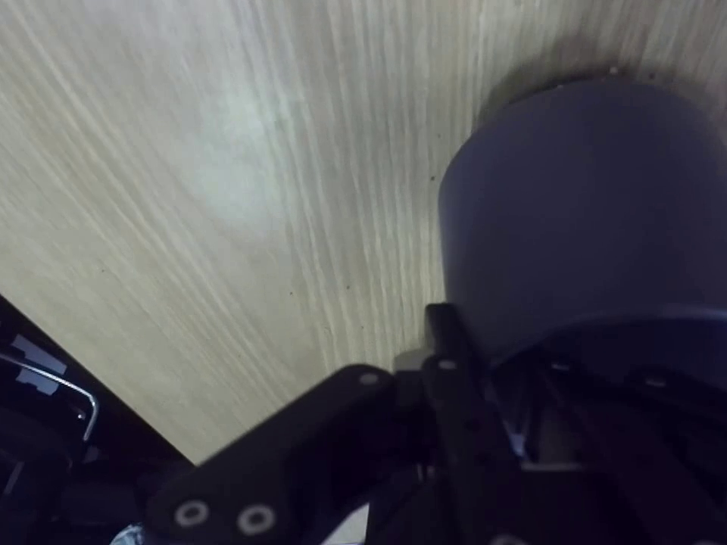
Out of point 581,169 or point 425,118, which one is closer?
point 581,169

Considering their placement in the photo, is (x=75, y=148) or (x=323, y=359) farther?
(x=323, y=359)

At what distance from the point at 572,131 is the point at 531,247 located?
0.038 metres

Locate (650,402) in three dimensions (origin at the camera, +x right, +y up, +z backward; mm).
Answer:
(60, -27, -114)

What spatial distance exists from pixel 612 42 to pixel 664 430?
0.389ft

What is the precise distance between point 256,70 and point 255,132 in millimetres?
28

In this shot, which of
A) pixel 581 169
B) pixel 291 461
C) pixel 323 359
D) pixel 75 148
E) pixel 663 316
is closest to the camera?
pixel 291 461

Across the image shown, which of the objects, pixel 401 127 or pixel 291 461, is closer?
pixel 291 461

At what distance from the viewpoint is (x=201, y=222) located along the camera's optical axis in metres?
0.260

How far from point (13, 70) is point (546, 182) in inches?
7.45

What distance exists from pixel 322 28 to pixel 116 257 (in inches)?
6.88

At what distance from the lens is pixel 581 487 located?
0.299 feet

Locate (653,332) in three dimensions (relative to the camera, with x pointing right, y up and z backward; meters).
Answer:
(0.095, -0.020, -0.180)

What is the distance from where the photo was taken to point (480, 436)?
0.309 ft

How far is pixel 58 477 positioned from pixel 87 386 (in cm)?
25.0

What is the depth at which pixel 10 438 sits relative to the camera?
1.332 metres

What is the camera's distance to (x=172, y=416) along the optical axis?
472 mm

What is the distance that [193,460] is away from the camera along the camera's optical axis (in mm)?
570

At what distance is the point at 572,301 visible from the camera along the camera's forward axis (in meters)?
0.126

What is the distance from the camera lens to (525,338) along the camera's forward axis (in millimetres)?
128

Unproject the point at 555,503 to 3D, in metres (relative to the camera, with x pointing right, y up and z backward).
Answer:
(0.030, -0.037, -0.087)

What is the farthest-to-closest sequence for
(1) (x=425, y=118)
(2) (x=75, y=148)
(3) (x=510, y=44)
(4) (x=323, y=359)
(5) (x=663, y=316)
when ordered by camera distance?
(4) (x=323, y=359) → (2) (x=75, y=148) → (1) (x=425, y=118) → (3) (x=510, y=44) → (5) (x=663, y=316)

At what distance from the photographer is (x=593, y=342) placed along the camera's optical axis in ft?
0.608
